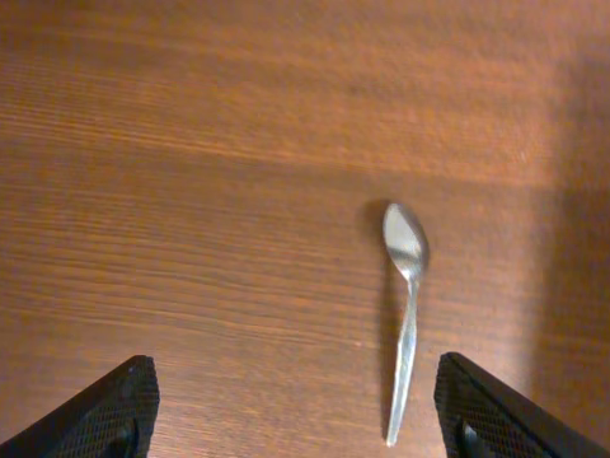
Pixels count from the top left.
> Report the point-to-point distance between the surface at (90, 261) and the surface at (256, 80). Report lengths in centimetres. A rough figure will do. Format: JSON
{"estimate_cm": 14}
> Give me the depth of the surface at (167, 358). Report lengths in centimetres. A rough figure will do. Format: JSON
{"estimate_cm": 24}
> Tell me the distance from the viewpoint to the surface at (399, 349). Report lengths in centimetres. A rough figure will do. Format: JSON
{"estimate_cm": 23}
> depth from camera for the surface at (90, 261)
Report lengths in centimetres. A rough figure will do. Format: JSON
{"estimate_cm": 24}
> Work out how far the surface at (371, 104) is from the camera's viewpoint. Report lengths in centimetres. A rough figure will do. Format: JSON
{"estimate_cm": 23}
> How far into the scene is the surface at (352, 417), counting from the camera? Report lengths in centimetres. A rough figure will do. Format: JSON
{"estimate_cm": 24}
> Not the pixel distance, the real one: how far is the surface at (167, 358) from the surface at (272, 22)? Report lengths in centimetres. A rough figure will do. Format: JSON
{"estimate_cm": 20}
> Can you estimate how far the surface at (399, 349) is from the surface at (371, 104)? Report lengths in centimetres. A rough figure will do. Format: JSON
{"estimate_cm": 14}
